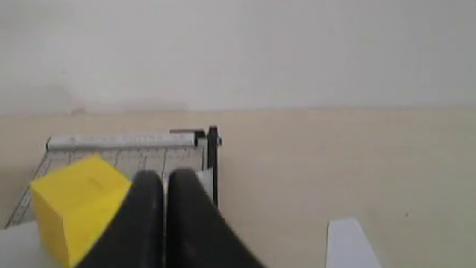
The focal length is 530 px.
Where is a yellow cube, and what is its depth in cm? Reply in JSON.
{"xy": [76, 201], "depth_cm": 39.5}
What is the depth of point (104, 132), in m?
0.688
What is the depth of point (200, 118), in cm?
70.0
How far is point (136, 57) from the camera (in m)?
0.692
